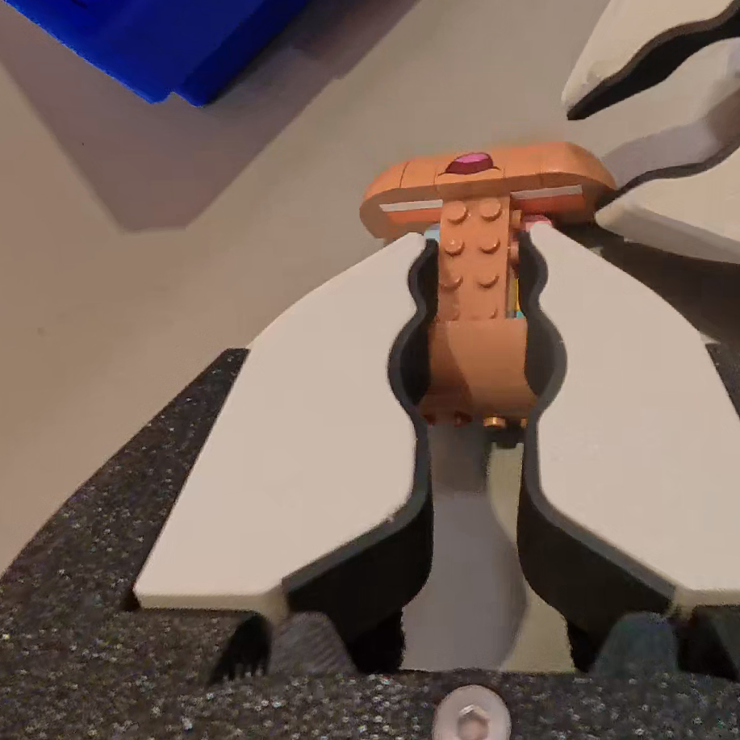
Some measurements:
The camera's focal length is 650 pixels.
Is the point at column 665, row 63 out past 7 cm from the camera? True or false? True
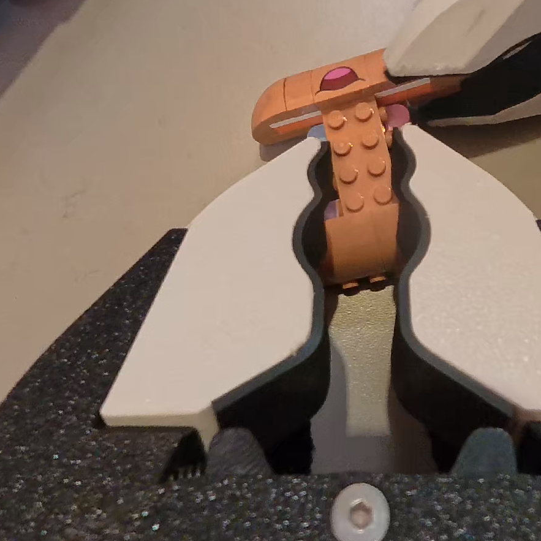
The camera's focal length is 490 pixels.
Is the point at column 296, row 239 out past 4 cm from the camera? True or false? True
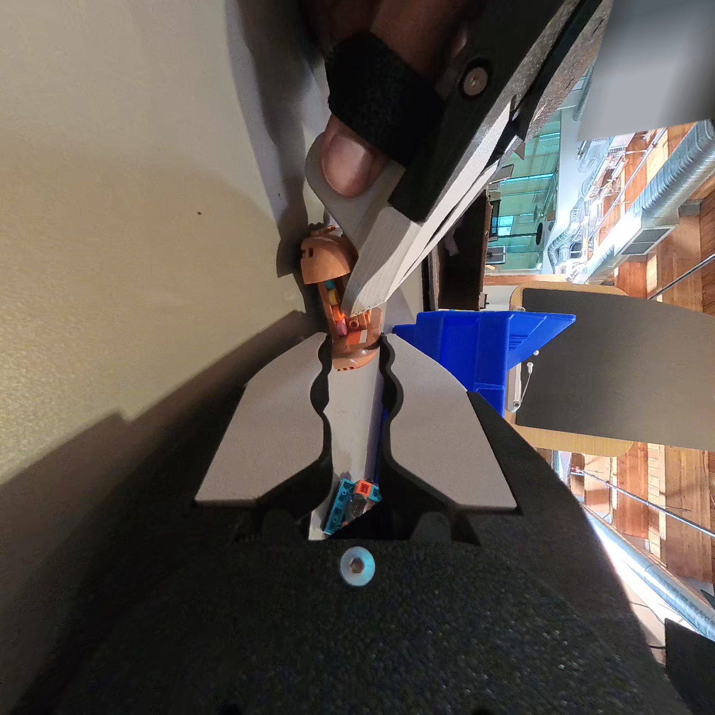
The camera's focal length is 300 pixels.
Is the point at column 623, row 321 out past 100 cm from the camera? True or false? False
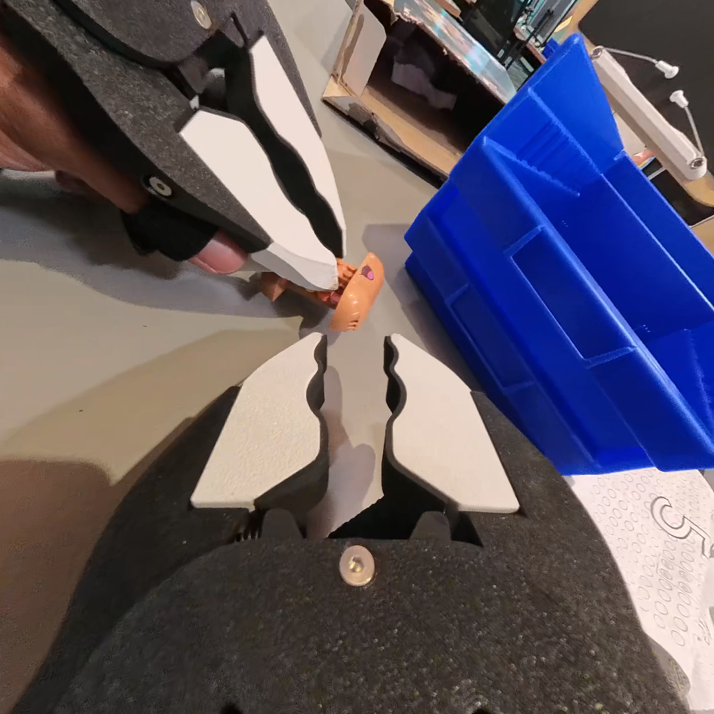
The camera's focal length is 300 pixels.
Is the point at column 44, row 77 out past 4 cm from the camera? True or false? True
